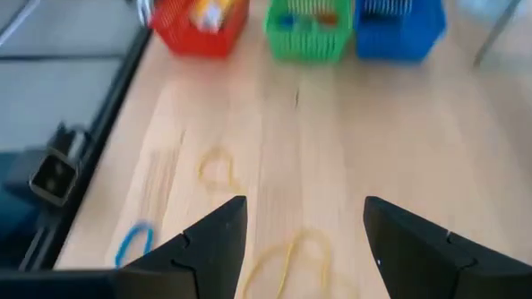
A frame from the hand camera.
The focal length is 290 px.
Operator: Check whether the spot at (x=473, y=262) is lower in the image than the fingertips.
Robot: Yes.
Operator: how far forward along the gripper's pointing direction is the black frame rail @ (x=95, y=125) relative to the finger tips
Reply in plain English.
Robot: Measured along the approach axis, the fingertips are short of the black frame rail @ (x=95, y=125) by 260 millimeters.
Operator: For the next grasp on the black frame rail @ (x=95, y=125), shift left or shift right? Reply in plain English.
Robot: To line up with the black frame rail @ (x=95, y=125), the gripper must shift left.
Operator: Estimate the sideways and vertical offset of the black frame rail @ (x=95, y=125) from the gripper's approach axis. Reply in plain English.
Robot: The in-plane displacement from the gripper axis to the black frame rail @ (x=95, y=125) amounts to 247 millimeters left and 33 millimeters down.
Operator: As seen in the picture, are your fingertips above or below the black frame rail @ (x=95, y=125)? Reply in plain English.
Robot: The fingertips appear below the black frame rail @ (x=95, y=125) in the picture.
